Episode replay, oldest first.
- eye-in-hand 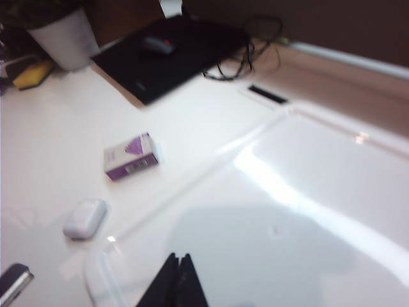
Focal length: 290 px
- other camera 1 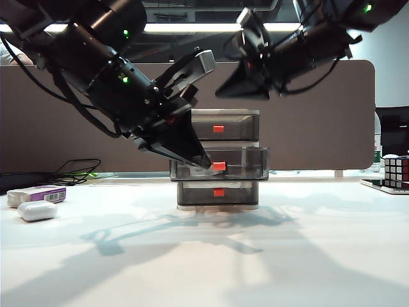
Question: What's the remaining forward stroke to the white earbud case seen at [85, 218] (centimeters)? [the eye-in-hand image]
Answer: Only counting the approach direction, the white earbud case seen at [85, 218] is forward of the fingertip plane by 20.7 cm.

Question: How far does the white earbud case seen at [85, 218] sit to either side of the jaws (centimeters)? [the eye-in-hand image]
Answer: Centering the tool tip on the white earbud case seen at [85, 218] calls for a sideways translation of 15.1 cm to the left.

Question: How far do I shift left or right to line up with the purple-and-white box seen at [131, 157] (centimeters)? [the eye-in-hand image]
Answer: The side offset from the fingertips to the purple-and-white box seen at [131, 157] works out to 11.0 cm to the left.

